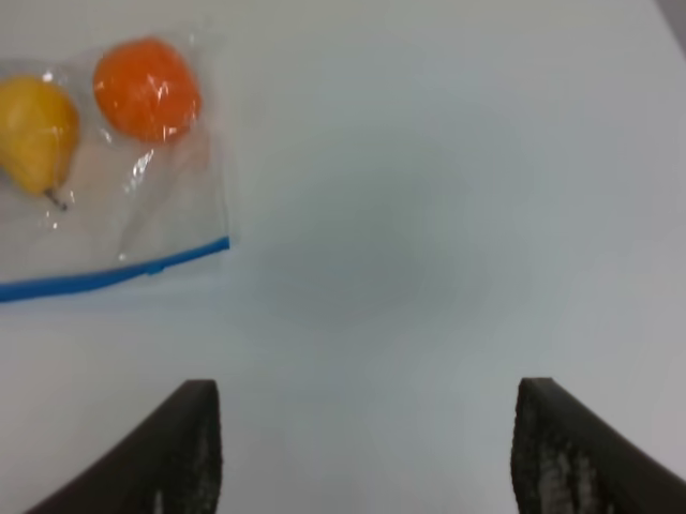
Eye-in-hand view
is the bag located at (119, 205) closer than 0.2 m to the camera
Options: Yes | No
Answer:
No
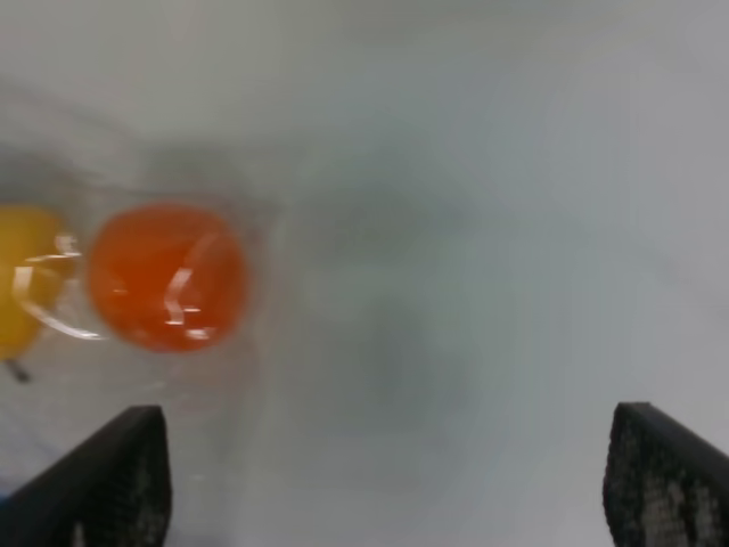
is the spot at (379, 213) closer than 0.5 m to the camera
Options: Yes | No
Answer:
Yes
